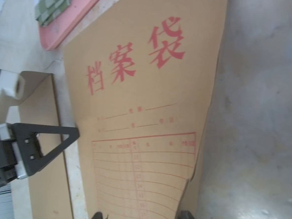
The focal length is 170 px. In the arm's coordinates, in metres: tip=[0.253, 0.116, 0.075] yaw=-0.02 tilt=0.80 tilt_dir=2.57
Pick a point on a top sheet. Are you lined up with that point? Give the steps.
Top sheet: at (139, 193)
Going straight down, the gripper lands at: (190, 181)
Gap right in the image ≈ -0.056 m
Gap up in the image ≈ -0.030 m
Image right, in the arm's axes = (cos(yaw), sin(yaw)) = (cos(-0.02), sin(-0.02)) = (1.000, -0.020)
Image up, in the arm's axes = (-sin(yaw), cos(yaw)) = (0.020, 1.000)
Move = gap right × image right + gap up × image up = -0.056 × (1.000, -0.020) + (-0.030) × (0.020, 1.000) = (-0.057, -0.029) m
Goal = tip + move = (0.253, 0.116) + (-0.057, -0.029) = (0.196, 0.087) m
Distance to move = √((-0.057)² + (-0.029)²) = 0.064 m
Lined up (within 0.02 m)? 0.064 ≥ 0.02, so no
